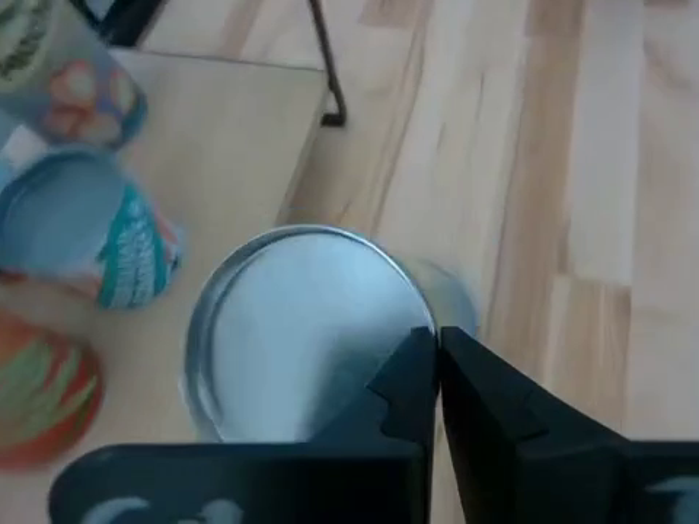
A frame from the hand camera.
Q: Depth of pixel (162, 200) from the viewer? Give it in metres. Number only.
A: 0.290
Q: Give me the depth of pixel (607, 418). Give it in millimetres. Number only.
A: 239
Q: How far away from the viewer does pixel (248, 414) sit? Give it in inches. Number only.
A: 5.1
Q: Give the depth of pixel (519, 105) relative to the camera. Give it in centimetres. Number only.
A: 32.5
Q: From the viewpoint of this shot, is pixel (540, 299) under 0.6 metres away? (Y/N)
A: Y
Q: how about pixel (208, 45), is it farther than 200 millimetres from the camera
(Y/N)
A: Y
